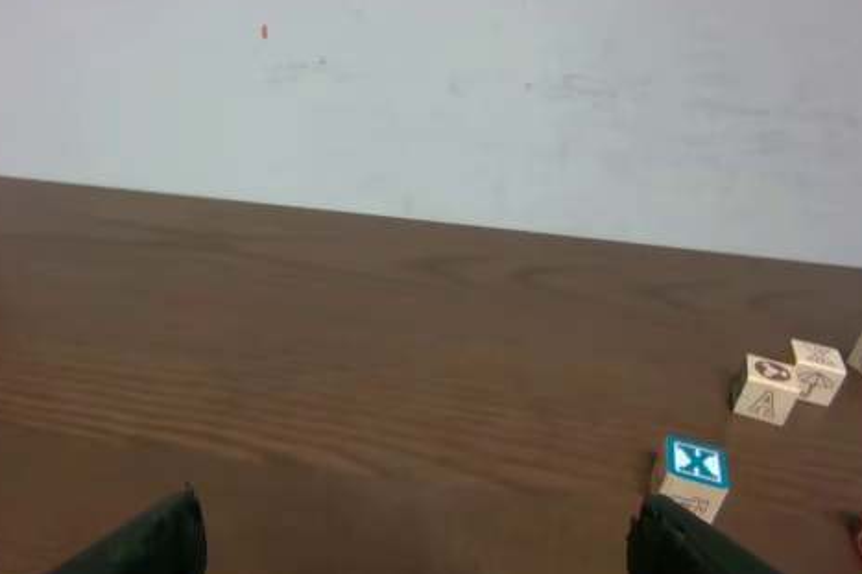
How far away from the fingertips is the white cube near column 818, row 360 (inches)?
15.6
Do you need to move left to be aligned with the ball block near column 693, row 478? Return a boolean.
False
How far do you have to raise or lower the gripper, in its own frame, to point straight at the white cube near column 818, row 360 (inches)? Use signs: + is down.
5.0
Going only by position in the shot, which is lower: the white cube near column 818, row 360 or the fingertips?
The fingertips
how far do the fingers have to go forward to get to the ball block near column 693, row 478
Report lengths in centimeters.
15.6
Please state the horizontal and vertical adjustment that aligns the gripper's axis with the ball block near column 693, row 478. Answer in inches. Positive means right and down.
5.3, 5.1
